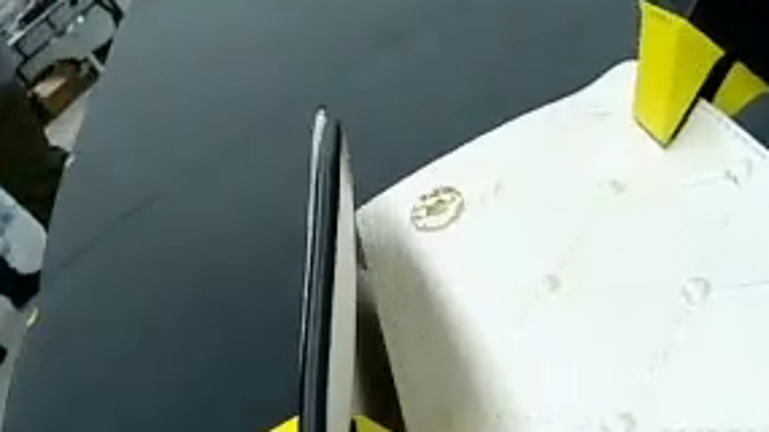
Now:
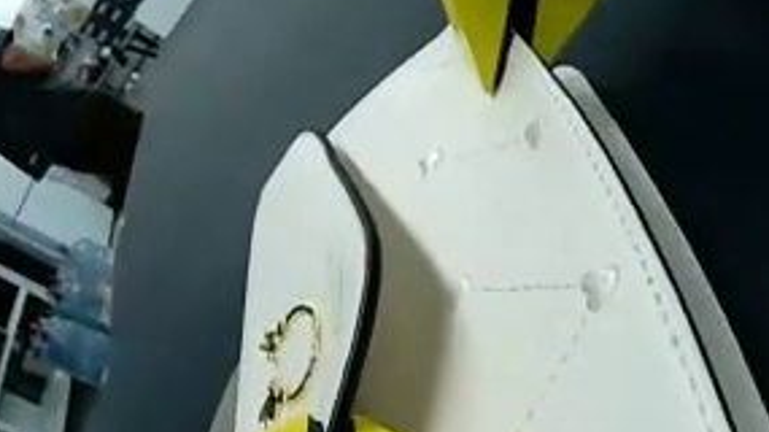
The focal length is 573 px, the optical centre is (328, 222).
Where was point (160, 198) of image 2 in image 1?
[125, 148]
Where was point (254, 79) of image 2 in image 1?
[269, 60]
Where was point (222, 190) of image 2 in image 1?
[220, 160]
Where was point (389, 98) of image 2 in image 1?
[532, 133]
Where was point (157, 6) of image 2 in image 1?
out of view
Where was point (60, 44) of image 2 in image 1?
out of view
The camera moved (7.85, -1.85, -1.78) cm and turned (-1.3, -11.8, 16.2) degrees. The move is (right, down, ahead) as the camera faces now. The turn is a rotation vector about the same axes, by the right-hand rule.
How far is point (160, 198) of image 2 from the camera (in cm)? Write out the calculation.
Same point in image 1: (125, 148)
Lens distortion: too large to triangulate
Estimated depth ≈ 61.3 cm
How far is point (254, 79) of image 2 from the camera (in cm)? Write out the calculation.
Same point in image 1: (269, 60)
Lens distortion: small
Corrected for the turn = (269, 60) rotated by (1.3, 11.8, -16.2) degrees = (341, 54)
Shift in x = 341 − 254 = 87 px
Pixels from centre = 341 − 328 = 13 px
Depth = (focal length × move right − pixels from centre × move ahead) ÷ shift = (573 × 7.85 − 13 × (-1.78)) ÷ 87 = (4498.05 − (-23.14)) ÷ 87 = 4521.19 ÷ 87 = 52.0 cm
